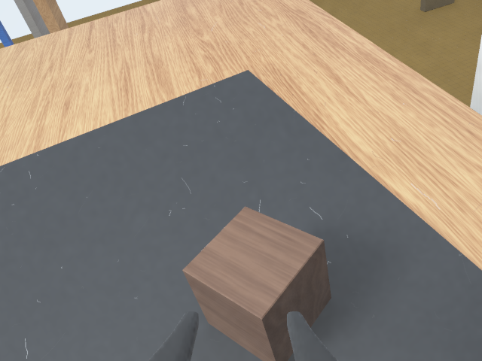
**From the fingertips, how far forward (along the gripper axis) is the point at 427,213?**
12.4 cm

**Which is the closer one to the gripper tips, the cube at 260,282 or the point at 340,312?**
The cube at 260,282

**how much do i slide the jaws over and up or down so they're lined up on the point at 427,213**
Right: 11.5 cm / up: 1.0 cm

